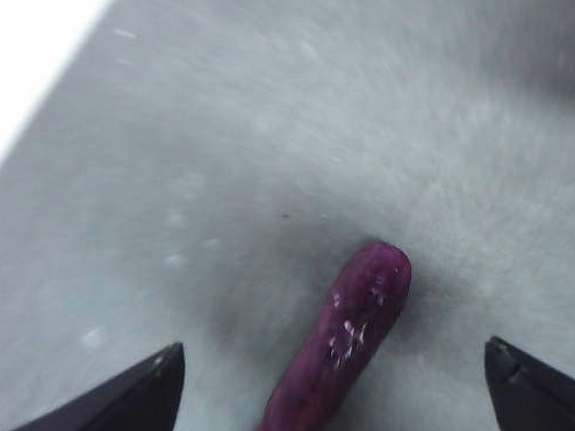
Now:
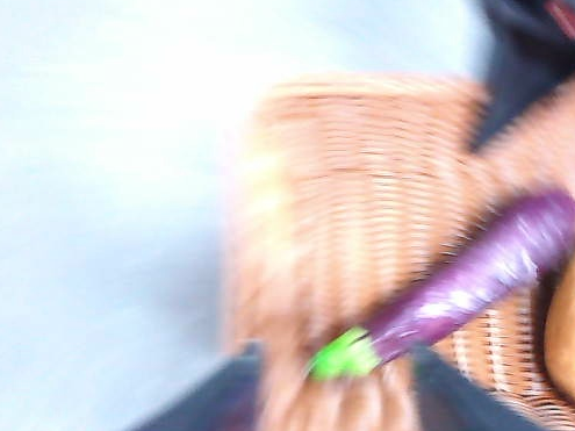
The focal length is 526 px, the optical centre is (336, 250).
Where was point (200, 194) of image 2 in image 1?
out of view
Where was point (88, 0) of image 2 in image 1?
out of view
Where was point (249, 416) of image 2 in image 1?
on the gripper
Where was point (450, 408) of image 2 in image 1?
on the gripper
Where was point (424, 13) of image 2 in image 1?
out of view
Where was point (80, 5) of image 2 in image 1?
out of view
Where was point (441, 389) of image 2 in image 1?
on the gripper
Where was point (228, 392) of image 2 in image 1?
on the gripper
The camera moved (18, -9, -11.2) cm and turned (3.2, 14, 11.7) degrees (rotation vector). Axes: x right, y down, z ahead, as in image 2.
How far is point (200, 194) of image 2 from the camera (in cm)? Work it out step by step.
Match in image 1: out of view, so can't triangulate
Estimated depth ≈ 34.4 cm
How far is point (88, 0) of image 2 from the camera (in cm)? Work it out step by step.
Match in image 1: out of view, so can't triangulate
Estimated depth ≈ 39.9 cm
